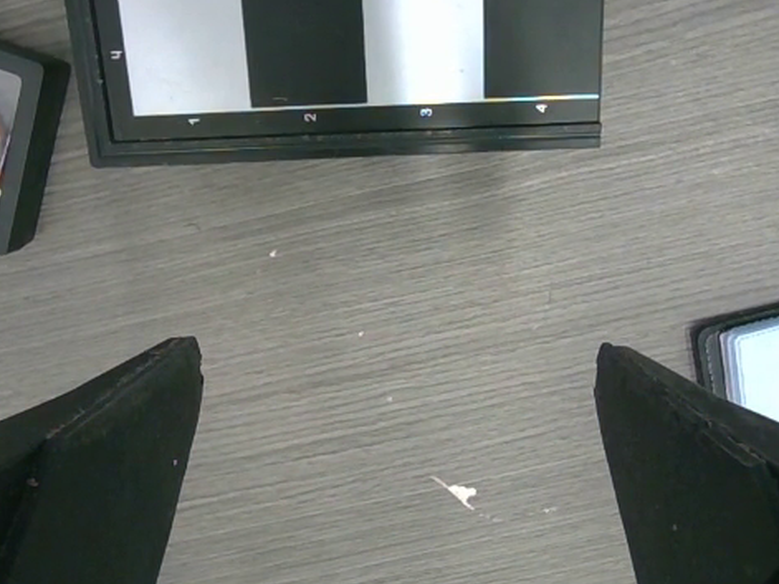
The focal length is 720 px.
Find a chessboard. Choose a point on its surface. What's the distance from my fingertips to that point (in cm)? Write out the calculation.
Where the fingertips would meet: at (393, 354), depth ~ 14.9 cm
Chessboard: at (323, 12), depth ~ 21.0 cm
Ahead = object depth - fingertip depth = 21.0 - 14.9 = 6.1 cm
Right of the fingertips ~ -2.2 cm
Down from the fingertips ~ -9.3 cm
Straight-line distance = sqrt(ahead**2 + right**2 + down**2) = sqrt(6.1**2 + (-2.2)**2 + (-9.3)**2) = 11.3 cm
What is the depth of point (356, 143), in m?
0.22
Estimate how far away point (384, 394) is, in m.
0.29
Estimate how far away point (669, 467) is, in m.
0.11
